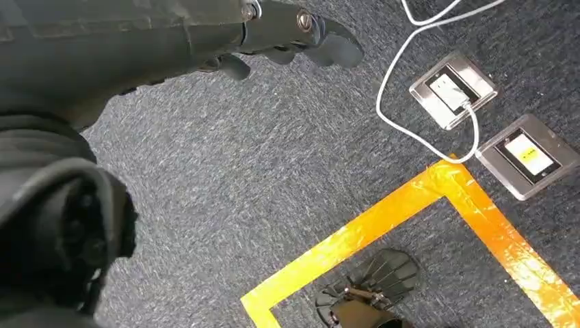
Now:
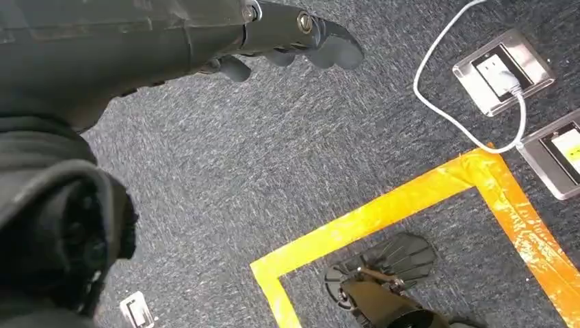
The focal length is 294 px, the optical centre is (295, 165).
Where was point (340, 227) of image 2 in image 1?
[324, 250]
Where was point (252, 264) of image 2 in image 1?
[243, 298]
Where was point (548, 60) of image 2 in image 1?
[490, 75]
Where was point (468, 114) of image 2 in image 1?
[428, 129]
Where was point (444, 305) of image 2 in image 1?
[433, 317]
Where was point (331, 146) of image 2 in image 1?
[307, 172]
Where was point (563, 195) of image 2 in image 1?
[523, 196]
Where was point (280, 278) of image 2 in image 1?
[272, 309]
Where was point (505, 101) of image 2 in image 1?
[459, 114]
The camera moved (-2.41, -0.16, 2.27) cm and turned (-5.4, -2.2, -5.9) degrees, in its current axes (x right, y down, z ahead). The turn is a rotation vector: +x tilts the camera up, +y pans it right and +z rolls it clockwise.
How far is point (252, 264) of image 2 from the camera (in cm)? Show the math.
Match in image 1: (243, 298)
Lens distortion: small
Without the rotation = (243, 298) rotated by (5.4, 2.2, 5.9) degrees = (245, 260)
Shift in x = 245 - 252 = -7 px, too small to triangulate
Depth by eye ≈ 71.7 cm
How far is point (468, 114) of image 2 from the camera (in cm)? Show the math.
Match in image 1: (428, 129)
Lens distortion: small
Without the rotation = (428, 129) rotated by (5.4, 2.2, 5.9) degrees = (448, 115)
Shift in x = 448 - 468 = -20 px
Pixels from centre = 448 - 295 = 153 px
Depth = (focal length * move right - pixels from centre * move ahead) / shift = (294 * (-2.41) - 153 * 2.27) / (-20) = (-708.54 - 347.31) / (-20) = -1055.85 / (-20) = 52.8 cm
